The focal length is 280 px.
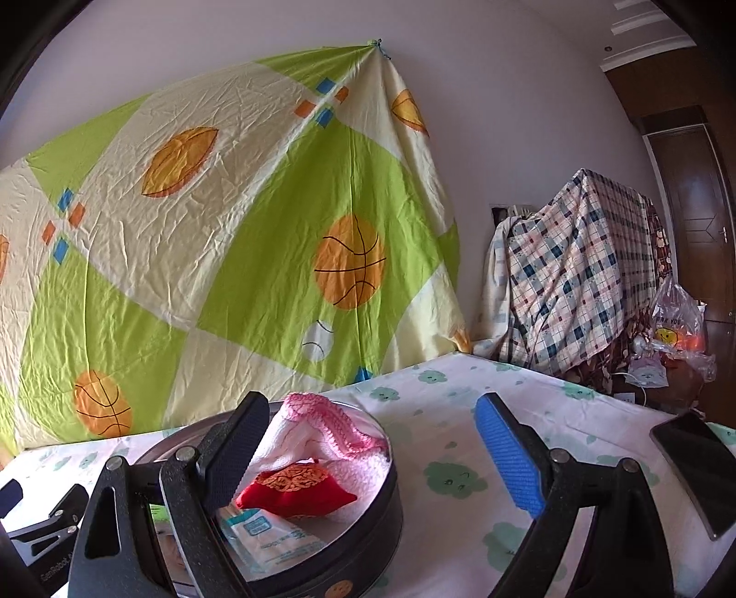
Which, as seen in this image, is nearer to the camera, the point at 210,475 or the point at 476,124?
the point at 210,475

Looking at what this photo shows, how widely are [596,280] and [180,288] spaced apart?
0.826m

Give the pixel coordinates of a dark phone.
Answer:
(699,469)

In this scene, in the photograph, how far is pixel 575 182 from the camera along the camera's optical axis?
1.621ft

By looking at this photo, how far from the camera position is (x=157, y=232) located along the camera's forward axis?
1.142 ft

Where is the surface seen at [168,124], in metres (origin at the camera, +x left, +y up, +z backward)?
(0.370, 0.351, -0.322)

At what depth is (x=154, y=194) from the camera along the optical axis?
13.24 inches

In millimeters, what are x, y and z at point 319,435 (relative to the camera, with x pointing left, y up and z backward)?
(40, -93, -206)

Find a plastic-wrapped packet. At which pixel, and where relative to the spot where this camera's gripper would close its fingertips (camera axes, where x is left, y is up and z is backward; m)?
[267,538], offset (0.068, -0.106, -0.001)

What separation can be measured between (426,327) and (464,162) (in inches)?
16.19

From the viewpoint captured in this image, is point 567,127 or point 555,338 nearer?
point 555,338

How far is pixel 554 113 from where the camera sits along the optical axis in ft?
2.340

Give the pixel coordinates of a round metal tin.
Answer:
(368,529)

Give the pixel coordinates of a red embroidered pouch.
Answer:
[295, 492]

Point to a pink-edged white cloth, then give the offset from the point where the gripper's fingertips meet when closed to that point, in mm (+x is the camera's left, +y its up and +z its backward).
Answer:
(322,428), offset (38, -48, -72)

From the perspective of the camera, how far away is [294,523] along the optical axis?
0.496ft

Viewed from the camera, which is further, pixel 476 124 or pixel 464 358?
pixel 476 124

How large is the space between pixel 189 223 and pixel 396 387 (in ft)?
1.454

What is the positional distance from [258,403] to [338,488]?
12.3 centimetres

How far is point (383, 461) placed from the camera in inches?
8.29

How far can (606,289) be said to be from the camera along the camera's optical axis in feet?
1.568

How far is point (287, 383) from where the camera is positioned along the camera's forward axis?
477 millimetres

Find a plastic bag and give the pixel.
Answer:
(676,322)
